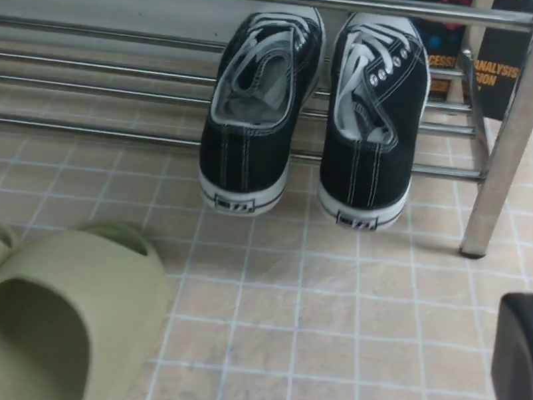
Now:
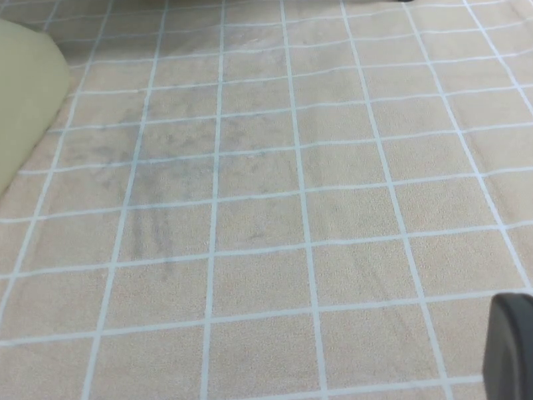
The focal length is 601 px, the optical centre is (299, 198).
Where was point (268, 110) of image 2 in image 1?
[334, 378]
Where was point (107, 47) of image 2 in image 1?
[201, 256]
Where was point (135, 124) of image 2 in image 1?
[218, 368]
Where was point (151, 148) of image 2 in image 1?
out of view
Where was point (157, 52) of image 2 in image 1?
[243, 274]
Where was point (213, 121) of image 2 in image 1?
[285, 381]
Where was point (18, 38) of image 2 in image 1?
[134, 279]
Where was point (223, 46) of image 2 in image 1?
[302, 281]
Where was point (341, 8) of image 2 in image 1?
[411, 254]
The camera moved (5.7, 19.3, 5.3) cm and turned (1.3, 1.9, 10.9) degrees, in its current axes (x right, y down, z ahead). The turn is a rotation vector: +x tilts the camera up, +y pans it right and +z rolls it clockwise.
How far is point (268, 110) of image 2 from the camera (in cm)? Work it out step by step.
In image 1: (334, 378)
Lens distortion: small
Without the rotation = (334, 378) rotated by (-1.3, -1.9, -10.9) degrees = (349, 384)
Disparity in y = 384 − 110 = 274 px
Pixels from centre = 384 − 198 = 186 px
Depth = (focal length × move down − pixels from centre × move ahead) ÷ disparity = (601 × 19.3 − 186 × 5.3) ÷ 274 = (11599.3 − 985.8) ÷ 274 = 10613.5 ÷ 274 = 38.7 cm
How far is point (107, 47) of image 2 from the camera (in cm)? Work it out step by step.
In image 1: (201, 256)
Lens distortion: small
Without the rotation = (201, 256) rotated by (-1.3, -1.9, -10.9) degrees = (194, 290)
Disparity in y = 290 − 47 = 243 px
Pixels from centre = 290 − 198 = 92 px
Depth = (focal length × move down − pixels from centre × move ahead) ÷ disparity = (601 × 19.3 − 92 × 5.3) ÷ 243 = (11599.3 − 487.6) ÷ 243 = 11111.7 ÷ 243 = 45.7 cm
